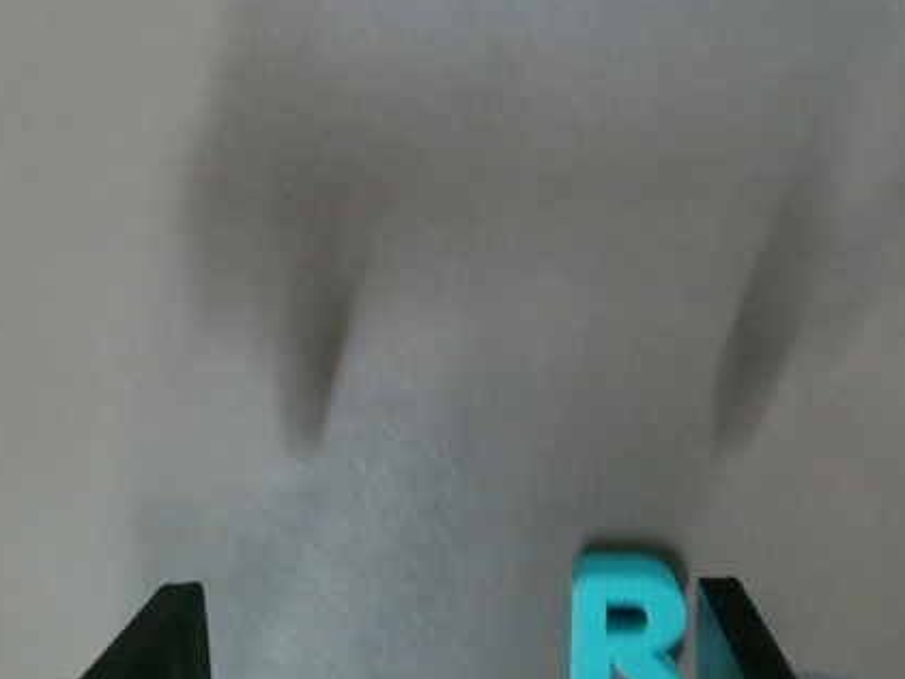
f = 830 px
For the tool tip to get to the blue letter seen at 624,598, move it 3.7 centimetres right, 1.0 centimetres down and 1.7 centimetres forward.
